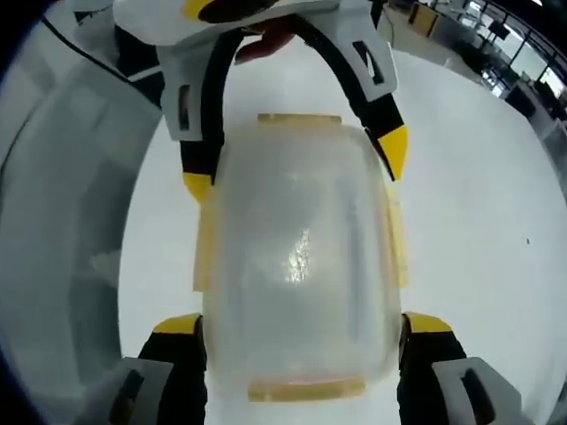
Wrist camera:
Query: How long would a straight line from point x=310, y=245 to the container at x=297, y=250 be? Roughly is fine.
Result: 1 centimetre.
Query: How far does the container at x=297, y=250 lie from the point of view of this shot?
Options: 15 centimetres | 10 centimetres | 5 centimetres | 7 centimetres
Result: 15 centimetres
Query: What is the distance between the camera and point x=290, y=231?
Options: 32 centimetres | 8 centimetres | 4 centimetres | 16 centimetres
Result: 16 centimetres
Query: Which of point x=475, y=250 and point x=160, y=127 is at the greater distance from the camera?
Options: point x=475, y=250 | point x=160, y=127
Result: point x=160, y=127
